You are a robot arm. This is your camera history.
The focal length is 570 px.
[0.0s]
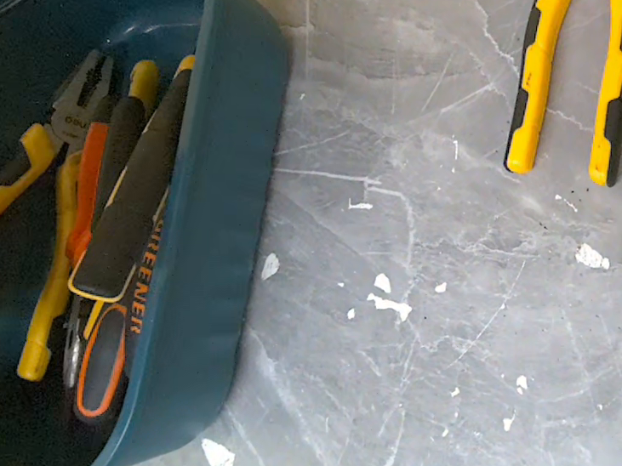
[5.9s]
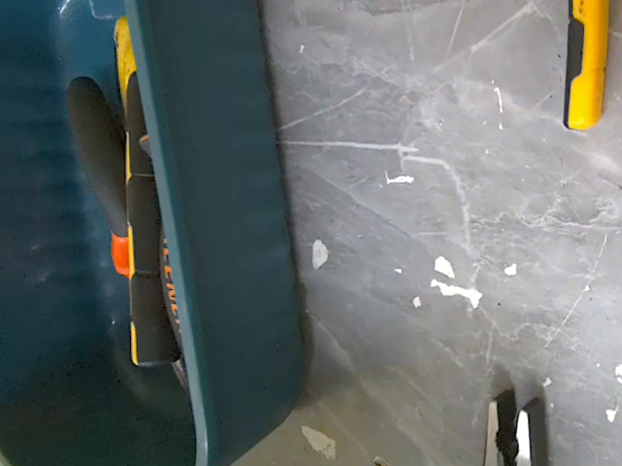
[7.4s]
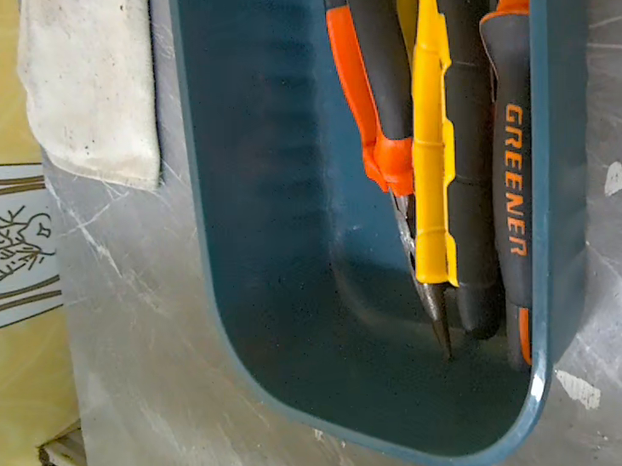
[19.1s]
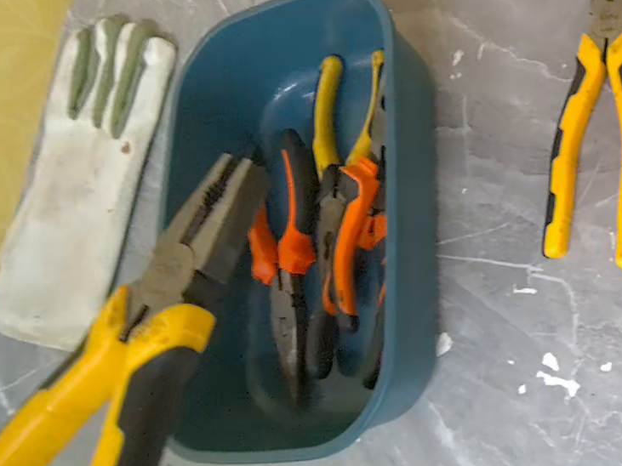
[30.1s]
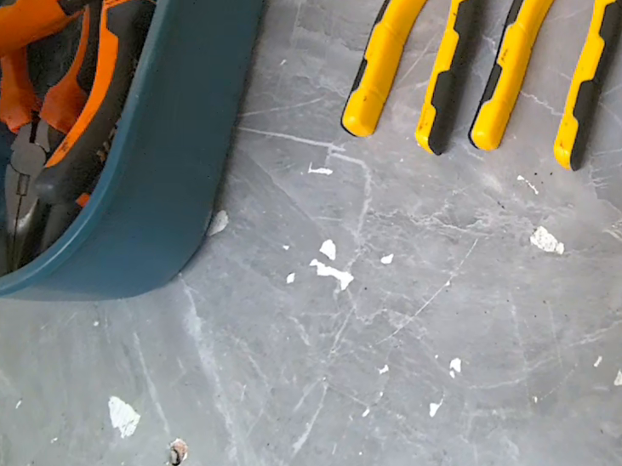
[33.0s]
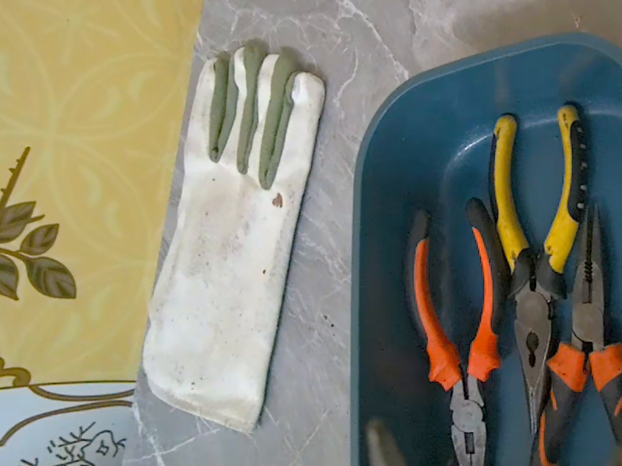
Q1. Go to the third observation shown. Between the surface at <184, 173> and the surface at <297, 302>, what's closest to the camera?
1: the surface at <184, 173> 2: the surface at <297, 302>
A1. 2

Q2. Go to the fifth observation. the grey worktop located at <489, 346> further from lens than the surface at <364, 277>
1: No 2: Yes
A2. 1

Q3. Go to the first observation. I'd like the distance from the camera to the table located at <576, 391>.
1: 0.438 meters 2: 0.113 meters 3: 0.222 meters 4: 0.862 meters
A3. 3

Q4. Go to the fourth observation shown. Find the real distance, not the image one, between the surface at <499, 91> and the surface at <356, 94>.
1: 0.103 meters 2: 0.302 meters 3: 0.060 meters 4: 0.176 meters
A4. 1

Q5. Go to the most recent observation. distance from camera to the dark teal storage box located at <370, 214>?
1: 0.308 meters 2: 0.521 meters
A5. 1

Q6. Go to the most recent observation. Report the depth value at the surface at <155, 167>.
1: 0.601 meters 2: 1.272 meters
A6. 1

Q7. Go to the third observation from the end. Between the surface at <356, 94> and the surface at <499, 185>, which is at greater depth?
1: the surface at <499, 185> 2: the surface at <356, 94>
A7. 2

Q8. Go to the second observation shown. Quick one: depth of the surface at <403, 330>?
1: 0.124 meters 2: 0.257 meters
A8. 2

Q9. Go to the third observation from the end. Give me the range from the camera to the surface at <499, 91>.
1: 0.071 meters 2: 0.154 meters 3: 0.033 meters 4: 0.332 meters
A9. 4

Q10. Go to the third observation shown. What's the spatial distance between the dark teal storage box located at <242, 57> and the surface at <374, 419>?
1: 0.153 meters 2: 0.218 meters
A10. 1

